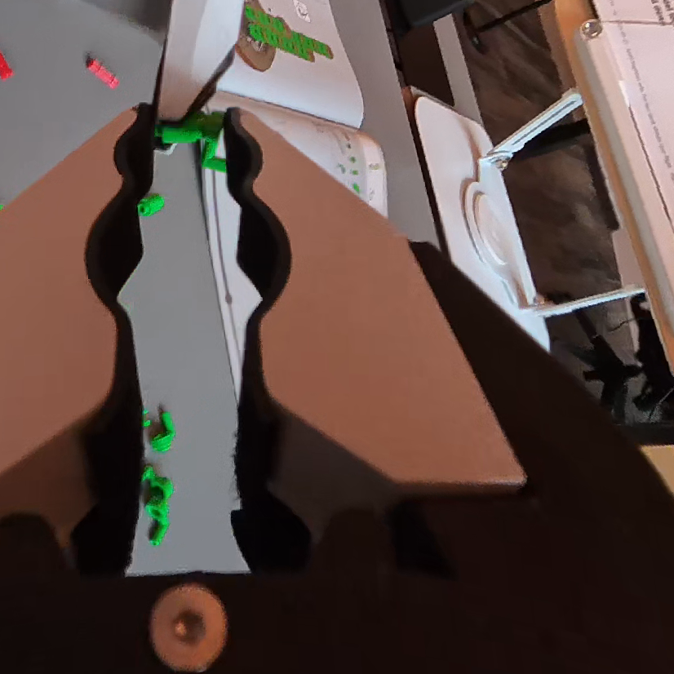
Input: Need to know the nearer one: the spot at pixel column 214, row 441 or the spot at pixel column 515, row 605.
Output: The spot at pixel column 515, row 605
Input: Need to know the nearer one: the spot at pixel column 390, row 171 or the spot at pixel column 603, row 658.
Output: The spot at pixel column 603, row 658
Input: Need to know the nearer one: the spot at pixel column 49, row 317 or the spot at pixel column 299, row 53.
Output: The spot at pixel column 49, row 317
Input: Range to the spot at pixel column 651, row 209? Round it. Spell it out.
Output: Forty-four centimetres
